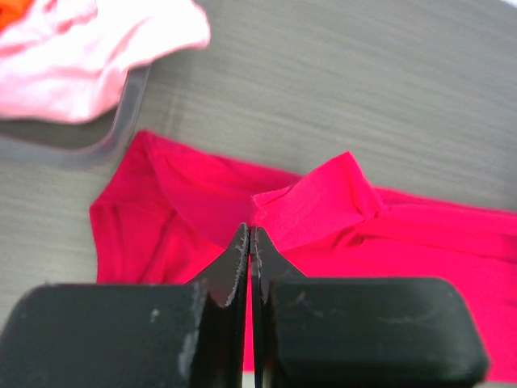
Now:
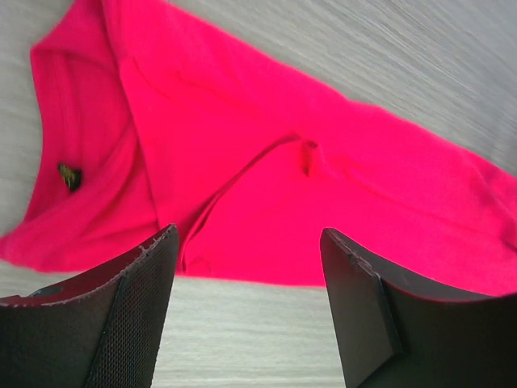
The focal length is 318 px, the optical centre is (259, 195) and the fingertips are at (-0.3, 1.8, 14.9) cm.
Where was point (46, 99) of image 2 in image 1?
[99, 238]
